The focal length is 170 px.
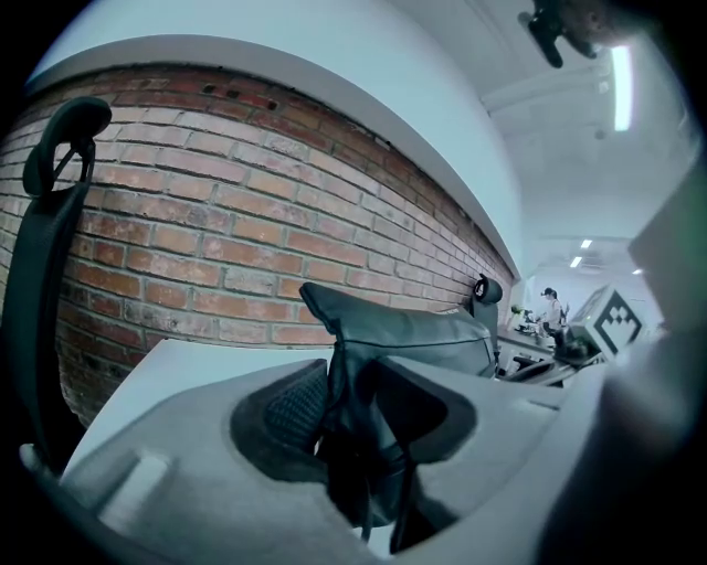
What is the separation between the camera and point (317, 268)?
0.409 meters

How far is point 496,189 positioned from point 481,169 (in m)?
0.274

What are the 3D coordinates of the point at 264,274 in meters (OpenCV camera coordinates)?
(-0.200, -0.011, 0.346)

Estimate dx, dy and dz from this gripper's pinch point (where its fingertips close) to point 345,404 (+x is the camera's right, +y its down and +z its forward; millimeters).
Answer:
(-14, 27, -18)

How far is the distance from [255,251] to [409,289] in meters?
0.501

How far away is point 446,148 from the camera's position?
1.434 ft

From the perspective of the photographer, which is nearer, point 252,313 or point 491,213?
point 252,313

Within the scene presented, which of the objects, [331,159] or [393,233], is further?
[393,233]

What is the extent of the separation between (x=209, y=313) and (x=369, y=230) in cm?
45.8

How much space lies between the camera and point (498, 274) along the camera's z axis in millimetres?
1265

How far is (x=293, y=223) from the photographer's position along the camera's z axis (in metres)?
0.365

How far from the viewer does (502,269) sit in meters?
1.331

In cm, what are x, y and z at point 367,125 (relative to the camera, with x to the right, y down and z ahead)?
(3.8, -45.1, 38.4)

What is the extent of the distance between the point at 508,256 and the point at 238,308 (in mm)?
1671

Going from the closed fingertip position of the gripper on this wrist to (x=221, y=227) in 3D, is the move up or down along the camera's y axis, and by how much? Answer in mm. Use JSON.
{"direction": "up", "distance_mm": 160}

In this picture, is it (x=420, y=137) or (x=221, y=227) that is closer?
(x=221, y=227)

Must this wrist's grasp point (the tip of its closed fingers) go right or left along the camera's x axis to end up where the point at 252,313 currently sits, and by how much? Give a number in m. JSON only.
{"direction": "left", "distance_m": 0.238}

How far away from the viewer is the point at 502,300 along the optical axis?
1447 mm

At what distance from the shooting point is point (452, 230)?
72.0cm

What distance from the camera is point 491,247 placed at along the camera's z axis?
107.2cm

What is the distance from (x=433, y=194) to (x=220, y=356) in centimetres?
87.9

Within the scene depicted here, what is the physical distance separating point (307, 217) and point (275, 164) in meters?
0.150

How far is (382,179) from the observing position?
48.2 cm

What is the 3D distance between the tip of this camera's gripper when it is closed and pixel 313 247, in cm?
33.4

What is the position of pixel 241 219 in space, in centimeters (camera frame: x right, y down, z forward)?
(-24.1, -12.8, 30.5)

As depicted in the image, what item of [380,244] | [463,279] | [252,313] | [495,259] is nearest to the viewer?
[252,313]

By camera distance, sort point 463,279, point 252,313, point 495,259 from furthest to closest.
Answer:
point 495,259, point 463,279, point 252,313
